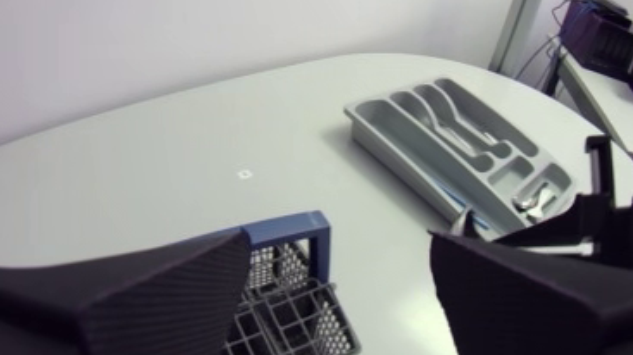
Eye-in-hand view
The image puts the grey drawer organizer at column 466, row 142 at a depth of 690 mm.
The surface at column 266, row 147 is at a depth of 629 mm.
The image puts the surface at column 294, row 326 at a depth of 300 mm.
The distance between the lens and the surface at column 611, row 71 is 1096 mm.
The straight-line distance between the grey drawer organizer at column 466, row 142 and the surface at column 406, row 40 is 464 mm.
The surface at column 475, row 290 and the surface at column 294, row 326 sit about 245 mm from each other.
